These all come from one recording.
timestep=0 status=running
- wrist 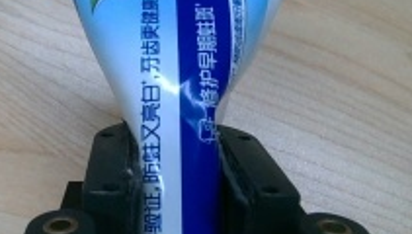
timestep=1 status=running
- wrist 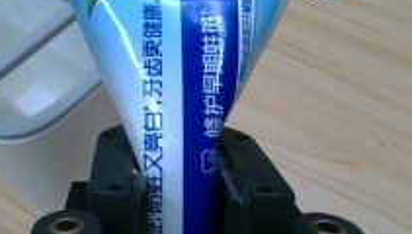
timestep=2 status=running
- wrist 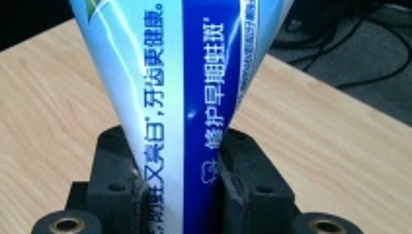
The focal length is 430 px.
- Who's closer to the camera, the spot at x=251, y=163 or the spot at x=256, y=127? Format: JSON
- {"result": "spot at x=251, y=163"}
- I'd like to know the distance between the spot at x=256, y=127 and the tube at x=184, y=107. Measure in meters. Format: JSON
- {"result_m": 0.382}
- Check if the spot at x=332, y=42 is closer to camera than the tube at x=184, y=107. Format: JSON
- {"result": false}
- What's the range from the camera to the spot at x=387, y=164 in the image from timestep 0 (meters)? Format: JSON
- {"result_m": 0.158}
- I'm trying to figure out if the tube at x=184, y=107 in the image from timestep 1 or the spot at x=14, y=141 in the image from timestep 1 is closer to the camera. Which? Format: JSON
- {"result": "tube at x=184, y=107 in the image from timestep 1"}
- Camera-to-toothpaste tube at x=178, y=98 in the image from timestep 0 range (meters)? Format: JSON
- {"result_m": 0.083}
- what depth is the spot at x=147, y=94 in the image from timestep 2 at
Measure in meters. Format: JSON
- {"result_m": 0.082}
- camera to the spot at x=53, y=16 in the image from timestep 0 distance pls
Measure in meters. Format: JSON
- {"result_m": 0.154}
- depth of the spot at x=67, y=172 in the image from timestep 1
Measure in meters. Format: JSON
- {"result_m": 0.174}
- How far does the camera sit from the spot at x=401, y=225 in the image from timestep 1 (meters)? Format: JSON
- {"result_m": 0.252}
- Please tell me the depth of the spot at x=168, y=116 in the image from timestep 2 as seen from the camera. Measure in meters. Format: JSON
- {"result_m": 0.082}
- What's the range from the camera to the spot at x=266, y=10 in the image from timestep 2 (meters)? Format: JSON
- {"result_m": 0.085}
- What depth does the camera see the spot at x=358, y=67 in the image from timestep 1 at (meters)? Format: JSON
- {"result_m": 0.317}
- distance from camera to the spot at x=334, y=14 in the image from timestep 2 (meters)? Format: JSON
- {"result_m": 1.700}
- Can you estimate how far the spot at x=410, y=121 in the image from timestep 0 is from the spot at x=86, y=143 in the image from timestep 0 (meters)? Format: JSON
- {"result_m": 0.116}
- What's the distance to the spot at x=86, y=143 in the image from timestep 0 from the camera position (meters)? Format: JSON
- {"result_m": 0.141}
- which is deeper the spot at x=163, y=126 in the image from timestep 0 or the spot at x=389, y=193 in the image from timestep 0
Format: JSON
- {"result": "spot at x=389, y=193 in the image from timestep 0"}
